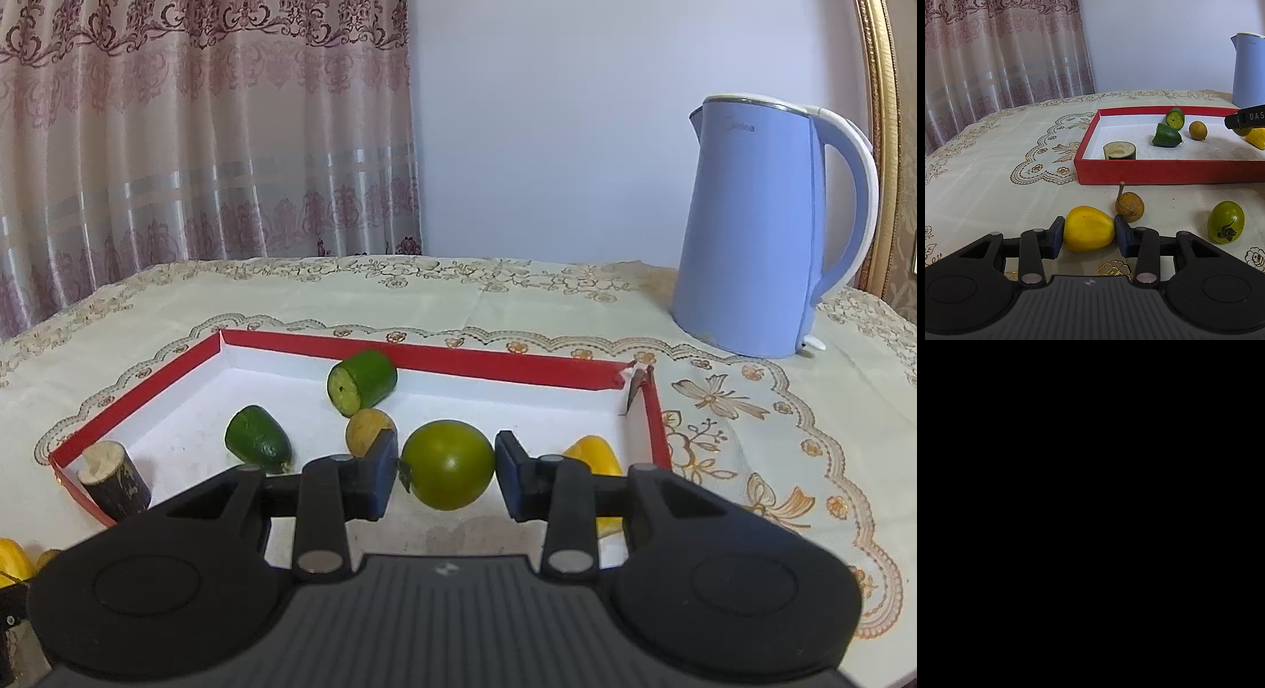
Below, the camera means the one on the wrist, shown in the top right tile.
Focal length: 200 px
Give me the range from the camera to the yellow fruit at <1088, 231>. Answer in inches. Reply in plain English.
The yellow fruit at <1088, 231> lies at roughly 5.2 in from the camera.

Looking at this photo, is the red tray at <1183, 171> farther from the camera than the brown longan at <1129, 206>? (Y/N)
Y

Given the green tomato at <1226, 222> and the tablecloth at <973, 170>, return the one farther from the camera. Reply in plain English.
Of the green tomato at <1226, 222> and the tablecloth at <973, 170>, the more remote from the camera is the tablecloth.

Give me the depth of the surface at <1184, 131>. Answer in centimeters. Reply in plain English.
The surface at <1184, 131> has a depth from the camera of 30.8 cm.

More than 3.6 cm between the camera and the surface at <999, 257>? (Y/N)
Y

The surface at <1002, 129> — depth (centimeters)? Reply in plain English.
Seen from the camera, the surface at <1002, 129> lies at a depth of 47.0 cm.

